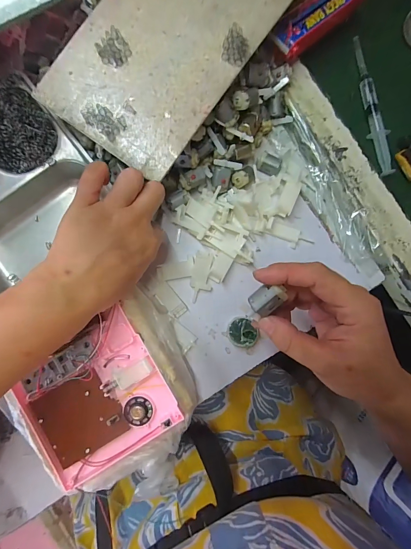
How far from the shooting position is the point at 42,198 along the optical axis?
329mm

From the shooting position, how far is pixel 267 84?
0.326m

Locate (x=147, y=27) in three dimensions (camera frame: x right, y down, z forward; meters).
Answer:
(-0.055, -0.235, 0.282)

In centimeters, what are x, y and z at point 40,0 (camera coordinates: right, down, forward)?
(-15.0, -24.9, 26.9)

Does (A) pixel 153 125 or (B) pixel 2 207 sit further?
(B) pixel 2 207

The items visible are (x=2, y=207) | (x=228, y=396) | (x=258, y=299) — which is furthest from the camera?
(x=228, y=396)

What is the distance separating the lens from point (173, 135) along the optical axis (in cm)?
27.7

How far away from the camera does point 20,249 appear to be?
1.115 ft

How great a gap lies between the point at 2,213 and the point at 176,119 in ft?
0.686

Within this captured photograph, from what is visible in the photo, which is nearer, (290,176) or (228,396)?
(290,176)

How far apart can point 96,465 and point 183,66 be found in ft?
1.294

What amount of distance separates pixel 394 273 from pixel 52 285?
0.363 m

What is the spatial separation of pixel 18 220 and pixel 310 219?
1.097 ft

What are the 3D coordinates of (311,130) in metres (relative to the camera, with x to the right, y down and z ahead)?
(0.124, -0.167, 0.345)

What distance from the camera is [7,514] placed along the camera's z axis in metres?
0.314

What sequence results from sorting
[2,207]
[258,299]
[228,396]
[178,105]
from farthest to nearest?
[228,396], [2,207], [178,105], [258,299]

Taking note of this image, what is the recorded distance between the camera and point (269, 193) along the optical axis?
347mm

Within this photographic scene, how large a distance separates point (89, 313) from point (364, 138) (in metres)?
0.369

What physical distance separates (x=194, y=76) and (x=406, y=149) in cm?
26.2

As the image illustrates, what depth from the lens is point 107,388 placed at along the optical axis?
11.70 inches

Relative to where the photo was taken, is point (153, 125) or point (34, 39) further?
point (34, 39)

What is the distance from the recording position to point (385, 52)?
386mm

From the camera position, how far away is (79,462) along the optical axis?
0.956 feet
